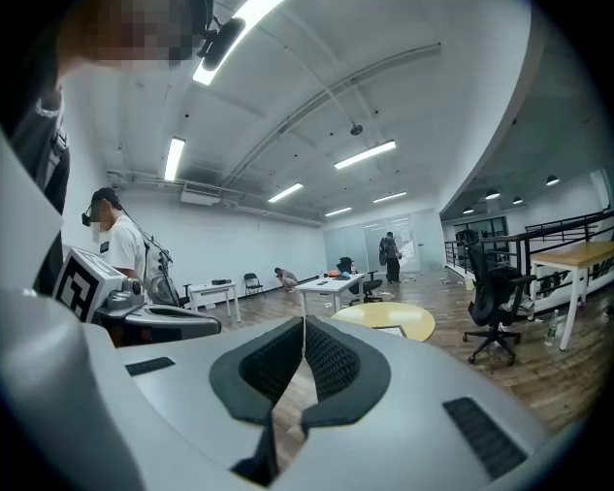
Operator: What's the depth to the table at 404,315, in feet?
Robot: 2.4 ft
